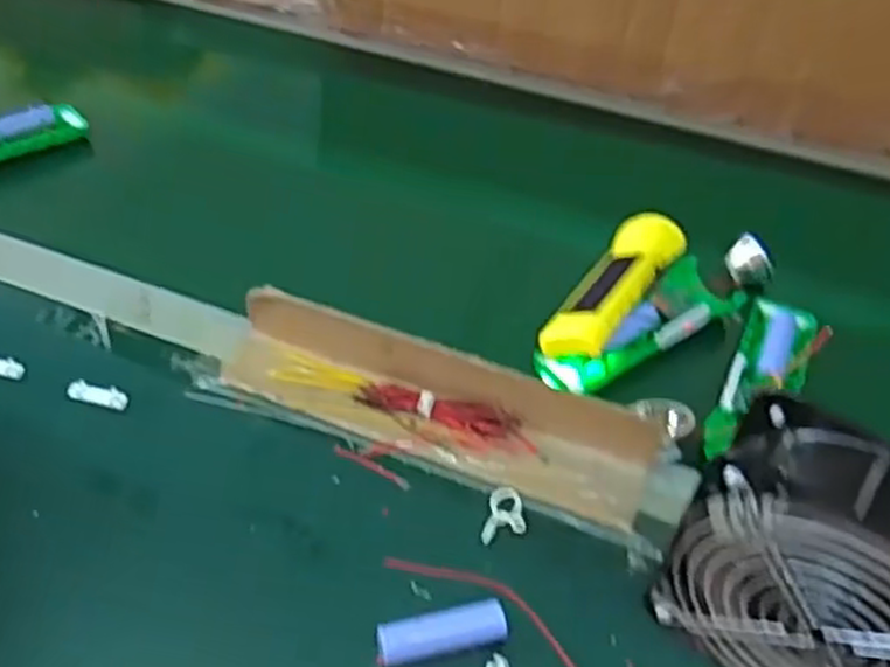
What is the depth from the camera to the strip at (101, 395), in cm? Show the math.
Opposite edges: (67, 387), (129, 401)
True size across the line of sight ≈ 4.0 cm
Apparent size = √((129 - 67)² + (401 - 387)²) = 64 px
Focal length ≈ 900 px
Depth = focal length × true size / apparent size = 900 × 4.0 / 64 = 56.2 cm
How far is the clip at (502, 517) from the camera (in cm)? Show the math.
Opposite edges: (491, 491), (490, 543)
True size across the line of sight ≈ 3.0 cm
Apparent size = √((491 - 490)² + (543 - 491)²) = 52 px
Depth = focal length × true size / apparent size = 900 × 3.0 / 52 = 51.9 cm
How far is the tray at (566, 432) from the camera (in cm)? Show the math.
Opposite edges: (229, 360), (677, 515)
True size across the line of sight ≈ 29.2 cm
Apparent size = √((677 - 229)² + (515 - 360)²) = 474 px
Depth = focal length × true size / apparent size = 900 × 29.2 / 474 = 55.4 cm
